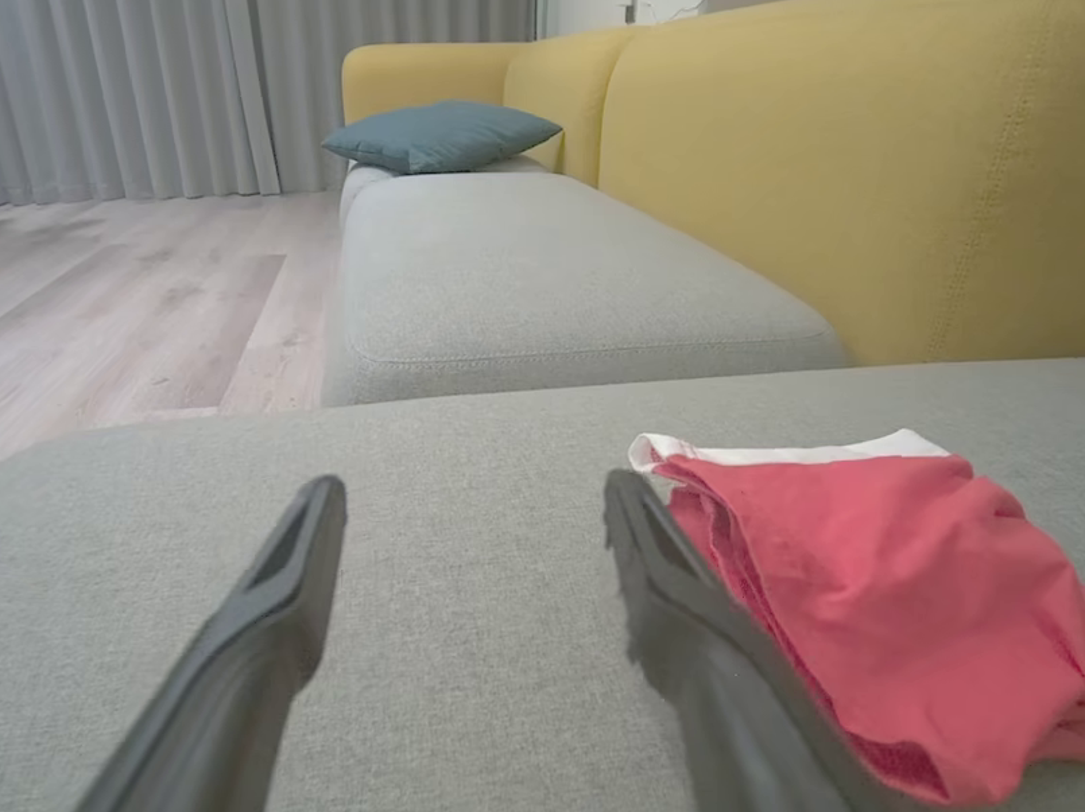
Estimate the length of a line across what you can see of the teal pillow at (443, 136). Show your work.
Actual size ≈ 65.3 cm
Opposite edges: (322, 143), (559, 130)
Size in the image = √((559 − 322)² + (143 − 130)²) = 237 px
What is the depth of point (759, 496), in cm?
23.8
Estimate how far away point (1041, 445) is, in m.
0.381
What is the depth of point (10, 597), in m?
0.302
